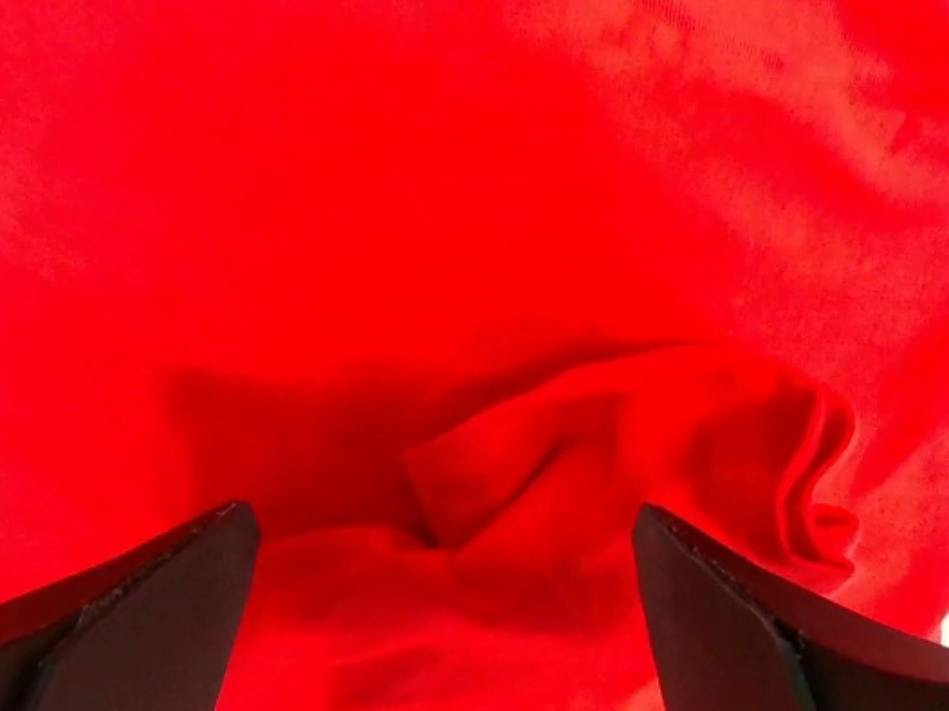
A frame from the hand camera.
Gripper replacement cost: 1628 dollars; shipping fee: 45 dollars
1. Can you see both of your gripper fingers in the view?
Yes, both are visible.
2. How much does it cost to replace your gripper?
Replacing my gripper costs 1628 dollars.
3. Is the gripper more to the left than the small raised wrinkle at 617,450 is? Reply YES or NO.
YES.
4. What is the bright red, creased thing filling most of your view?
It is a piece of red fabric.
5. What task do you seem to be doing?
I seem to be handling cloth, perhaps to grasp it or smooth it out.
6. Along the line the hand is pointing, how far ahead of the fingertips does the small raised wrinkle at 617,450 lie? Reply in plain English.
Around 1.7 cm to go.
